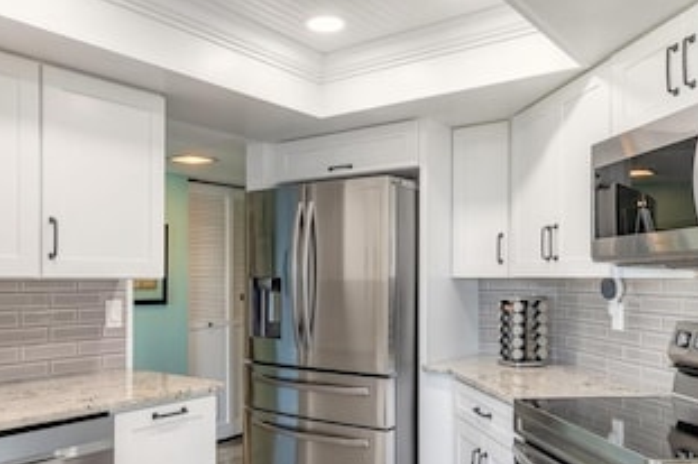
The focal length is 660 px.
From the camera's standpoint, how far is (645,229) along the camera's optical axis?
203 centimetres

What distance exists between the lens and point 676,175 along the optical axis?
189cm

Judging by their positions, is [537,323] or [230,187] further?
[230,187]

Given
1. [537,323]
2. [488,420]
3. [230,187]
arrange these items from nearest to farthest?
[488,420] → [537,323] → [230,187]

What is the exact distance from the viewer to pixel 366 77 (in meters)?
3.13

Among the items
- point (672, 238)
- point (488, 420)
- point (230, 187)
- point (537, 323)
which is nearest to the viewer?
point (672, 238)

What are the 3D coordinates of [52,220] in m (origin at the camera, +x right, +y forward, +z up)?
(-1.13, 2.49, 0.04)

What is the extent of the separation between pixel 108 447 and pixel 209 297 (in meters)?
3.15

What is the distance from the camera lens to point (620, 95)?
2.35 metres

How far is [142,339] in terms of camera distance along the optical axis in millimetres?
4747

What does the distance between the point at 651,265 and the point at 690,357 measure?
326 millimetres

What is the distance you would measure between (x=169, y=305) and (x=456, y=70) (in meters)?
3.07

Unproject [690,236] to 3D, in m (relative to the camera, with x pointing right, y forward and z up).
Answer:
(0.91, 1.78, -0.02)

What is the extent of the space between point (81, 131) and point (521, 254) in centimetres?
195

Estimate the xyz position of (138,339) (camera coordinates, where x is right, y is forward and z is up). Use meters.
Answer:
(-1.54, 4.73, -0.79)

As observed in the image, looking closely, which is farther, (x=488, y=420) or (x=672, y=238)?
(x=488, y=420)

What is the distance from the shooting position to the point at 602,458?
65.4 inches

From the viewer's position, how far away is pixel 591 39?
229cm

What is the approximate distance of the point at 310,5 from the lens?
2.64m

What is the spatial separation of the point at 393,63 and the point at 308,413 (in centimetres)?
174

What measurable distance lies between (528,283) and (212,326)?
2.79 meters

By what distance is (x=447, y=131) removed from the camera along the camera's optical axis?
342 centimetres

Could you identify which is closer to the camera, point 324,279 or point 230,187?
point 324,279
